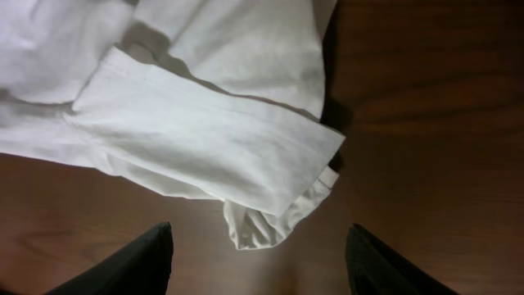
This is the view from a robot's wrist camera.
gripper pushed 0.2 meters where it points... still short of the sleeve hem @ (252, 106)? nope
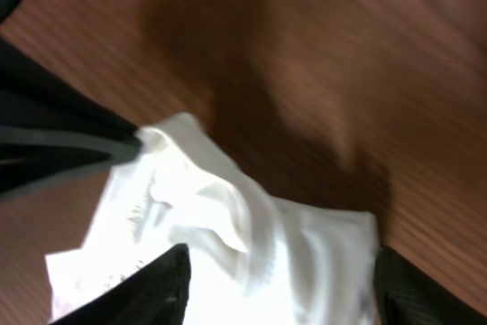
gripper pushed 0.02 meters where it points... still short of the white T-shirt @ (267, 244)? yep
